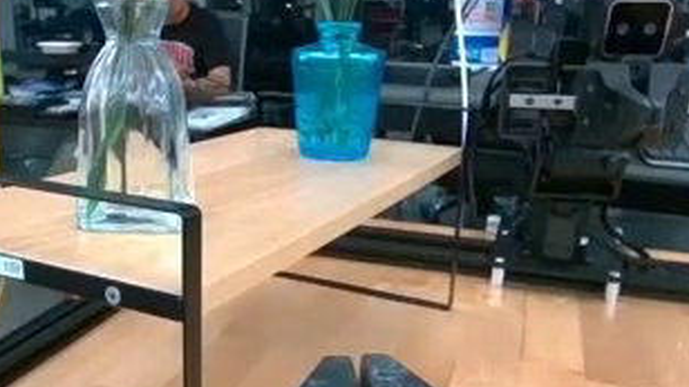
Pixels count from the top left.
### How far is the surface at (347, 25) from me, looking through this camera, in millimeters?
539 millimeters

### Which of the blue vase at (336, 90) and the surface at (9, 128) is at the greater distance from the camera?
The surface at (9, 128)

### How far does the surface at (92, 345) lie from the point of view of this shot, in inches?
21.9 inches

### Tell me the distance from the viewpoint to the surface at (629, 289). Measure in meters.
0.729 meters

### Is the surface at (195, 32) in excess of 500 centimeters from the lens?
No

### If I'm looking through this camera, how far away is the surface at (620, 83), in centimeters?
55.0 centimeters

